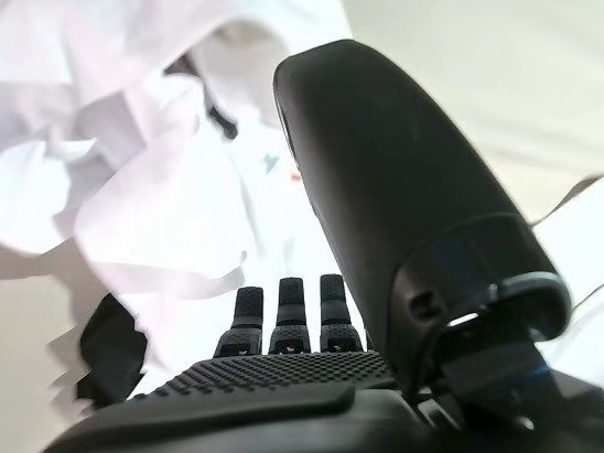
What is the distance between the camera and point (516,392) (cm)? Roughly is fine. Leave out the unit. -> 5
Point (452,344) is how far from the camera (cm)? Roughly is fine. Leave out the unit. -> 5
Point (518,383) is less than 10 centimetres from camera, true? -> Yes
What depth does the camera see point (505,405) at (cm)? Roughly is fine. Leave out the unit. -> 5
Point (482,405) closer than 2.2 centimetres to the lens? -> No
